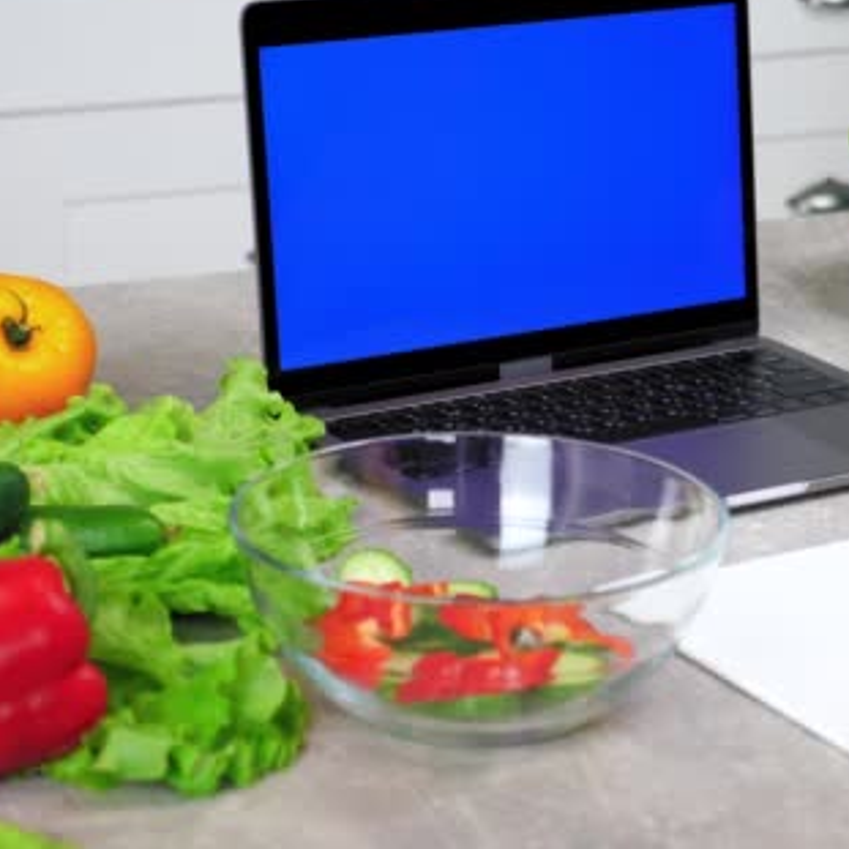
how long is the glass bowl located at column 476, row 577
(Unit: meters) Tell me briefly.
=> Best guess, 0.19 meters.
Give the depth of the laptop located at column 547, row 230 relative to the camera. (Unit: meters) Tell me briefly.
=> Estimated at 1.86 meters.
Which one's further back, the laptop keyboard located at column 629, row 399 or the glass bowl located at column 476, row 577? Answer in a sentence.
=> My answer is the laptop keyboard.
